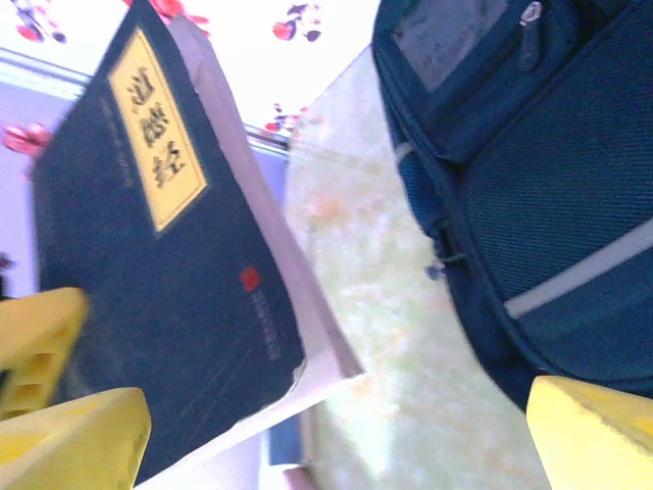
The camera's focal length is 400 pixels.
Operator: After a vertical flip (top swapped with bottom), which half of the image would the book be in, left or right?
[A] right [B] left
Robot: B
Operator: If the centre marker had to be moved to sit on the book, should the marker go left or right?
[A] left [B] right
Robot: A
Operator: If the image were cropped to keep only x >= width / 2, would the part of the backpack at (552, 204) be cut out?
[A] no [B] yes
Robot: A
